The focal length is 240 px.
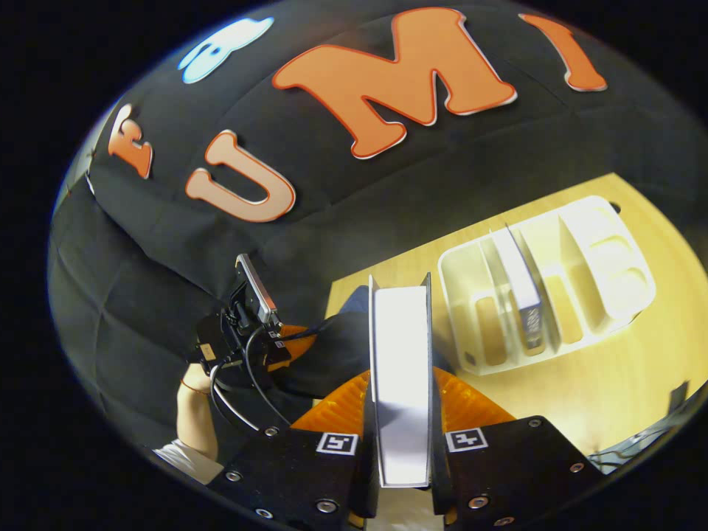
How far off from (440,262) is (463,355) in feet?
0.728

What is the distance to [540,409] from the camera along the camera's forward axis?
26.7cm

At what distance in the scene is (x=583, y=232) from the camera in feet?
0.825

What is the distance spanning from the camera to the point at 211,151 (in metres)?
0.414

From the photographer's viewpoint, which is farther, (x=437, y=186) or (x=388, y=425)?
(x=437, y=186)

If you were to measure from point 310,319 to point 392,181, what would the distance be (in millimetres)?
704

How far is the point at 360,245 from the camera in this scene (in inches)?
29.28

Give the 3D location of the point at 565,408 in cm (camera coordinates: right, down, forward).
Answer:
(38.9, 32.0, 22.8)

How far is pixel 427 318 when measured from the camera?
113mm

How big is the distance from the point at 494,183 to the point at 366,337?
0.502 metres

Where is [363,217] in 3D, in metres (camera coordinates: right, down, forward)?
(0.025, -0.147, 0.633)

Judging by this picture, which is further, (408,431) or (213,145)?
(213,145)

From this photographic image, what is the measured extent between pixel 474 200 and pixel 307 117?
18.34 inches

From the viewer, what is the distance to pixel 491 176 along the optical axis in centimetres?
46.2

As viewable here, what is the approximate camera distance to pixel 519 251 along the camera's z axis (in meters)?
0.275

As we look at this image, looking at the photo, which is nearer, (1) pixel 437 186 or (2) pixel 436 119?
(2) pixel 436 119

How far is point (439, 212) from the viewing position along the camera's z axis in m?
0.600

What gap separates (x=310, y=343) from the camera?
0.379m

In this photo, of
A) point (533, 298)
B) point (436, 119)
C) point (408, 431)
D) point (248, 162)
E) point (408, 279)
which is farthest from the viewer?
point (408, 279)

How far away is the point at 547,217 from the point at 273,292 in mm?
857

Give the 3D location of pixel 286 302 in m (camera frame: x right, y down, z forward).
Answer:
(-0.263, 0.155, 0.878)

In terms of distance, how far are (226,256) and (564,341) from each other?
0.967 metres

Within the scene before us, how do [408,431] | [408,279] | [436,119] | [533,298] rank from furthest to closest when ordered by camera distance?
[408,279]
[436,119]
[533,298]
[408,431]
